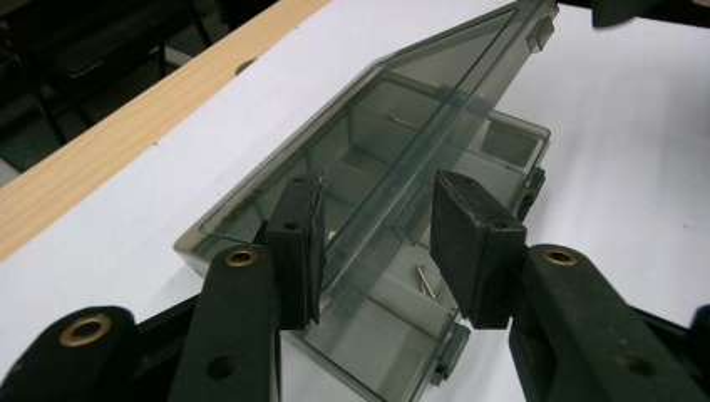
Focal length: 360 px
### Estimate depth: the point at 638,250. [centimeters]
roughly 22.6cm

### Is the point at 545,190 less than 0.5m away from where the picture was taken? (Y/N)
Y

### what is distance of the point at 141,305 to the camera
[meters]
roughly 0.216m

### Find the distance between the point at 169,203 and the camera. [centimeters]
roughly 26.2cm

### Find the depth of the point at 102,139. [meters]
roughly 0.335m

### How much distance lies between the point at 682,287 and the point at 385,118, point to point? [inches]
roughly 8.1in

